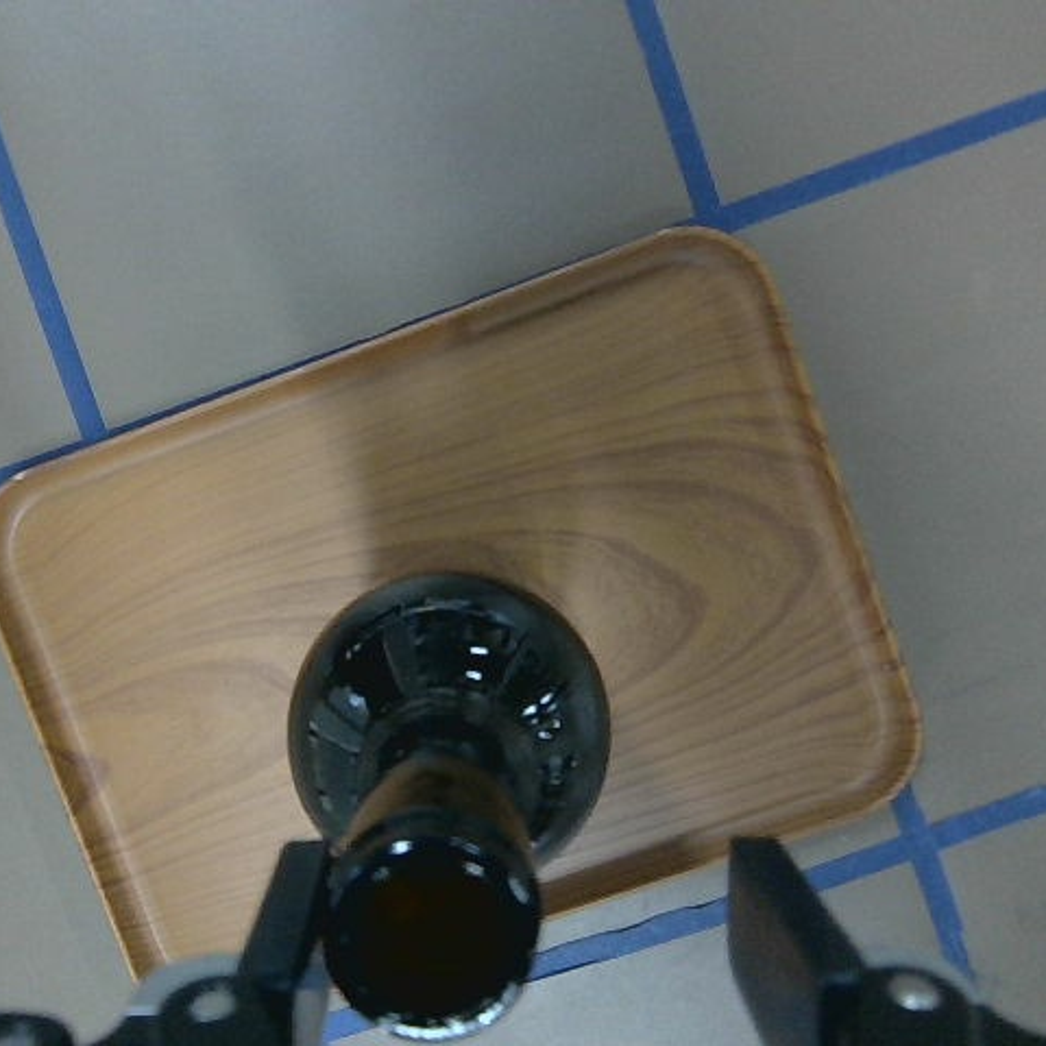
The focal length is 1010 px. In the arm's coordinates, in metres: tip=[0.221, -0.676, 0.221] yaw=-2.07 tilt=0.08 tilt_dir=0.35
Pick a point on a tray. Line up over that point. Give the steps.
Tray: pixel (598, 436)
Where the gripper would land: (528, 888)
Offset right in the image ≈ 0.030 m
Offset up in the image ≈ 0.078 m
Image right, in the arm's axes = (cos(yaw), sin(yaw)) = (cos(-2.07), sin(-2.07)) = (-0.479, -0.878)
Image up, in the arm's axes = (-sin(yaw), cos(yaw)) = (0.878, -0.479)
Move = offset right * image right + offset up * image up = 0.030 * (-0.479, -0.878) + 0.078 * (0.878, -0.479) = (0.054, -0.064) m
Target = tip + move = (0.221, -0.676) + (0.054, -0.064) = (0.275, -0.740) m
Length of the move = sqrt(0.054^2 + (-0.064)^2) = 0.084 m
Lined up to begin with (within 0.02 m)? 0.084 >= 0.02, so no
